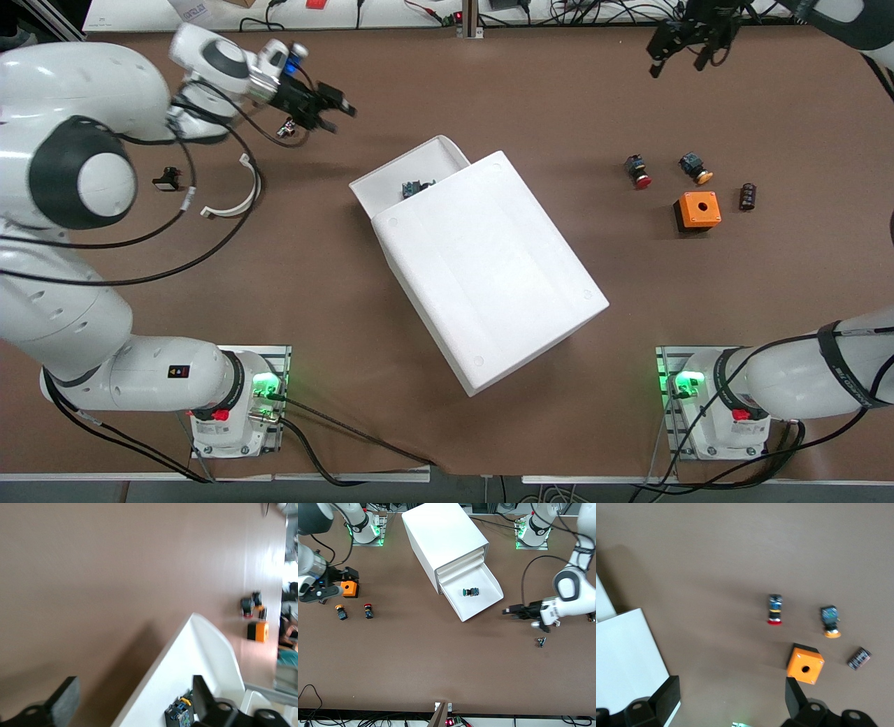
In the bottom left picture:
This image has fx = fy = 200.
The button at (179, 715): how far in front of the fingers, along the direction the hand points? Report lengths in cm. About 16.9 centimeters.
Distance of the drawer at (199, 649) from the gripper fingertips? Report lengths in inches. About 11.4 inches.
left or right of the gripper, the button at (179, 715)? Right!
